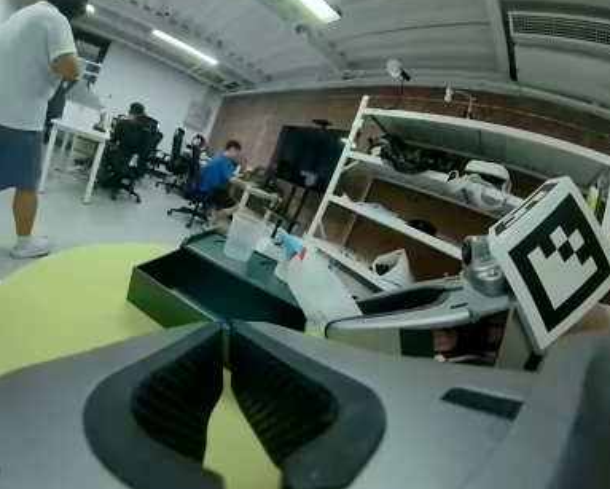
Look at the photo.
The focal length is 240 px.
How far into the scene is the spot at pixel (427, 97), counting from the camera, in centimetres? Roughly is fine. Just the number.
Answer:
258
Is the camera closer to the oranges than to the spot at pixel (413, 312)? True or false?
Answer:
no oranges in this image
How far off is the spot at pixel (252, 21) from the dark green open box at pixel (203, 292), in centimetres? Roughly is fine. Just the number.
Answer:
403
how far apart the spot at pixel (416, 85) and the spot at pixel (282, 217)
(in centimetres) Roughly is fine. Just the number.
Answer:
236
